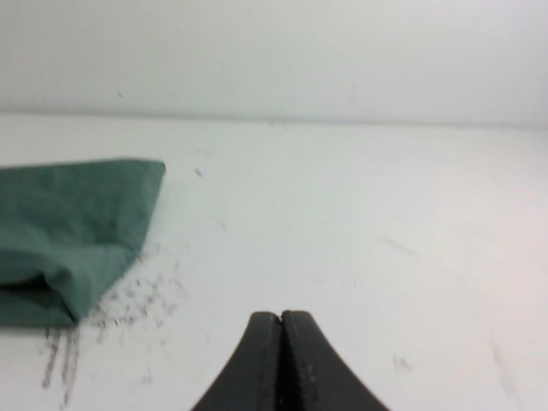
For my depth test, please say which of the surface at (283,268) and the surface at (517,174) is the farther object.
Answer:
surface at (517,174)
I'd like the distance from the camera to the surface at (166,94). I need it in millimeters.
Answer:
769
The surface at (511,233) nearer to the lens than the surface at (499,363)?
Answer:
no
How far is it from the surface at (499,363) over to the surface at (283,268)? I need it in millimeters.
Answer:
170
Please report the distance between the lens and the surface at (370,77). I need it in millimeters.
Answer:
765
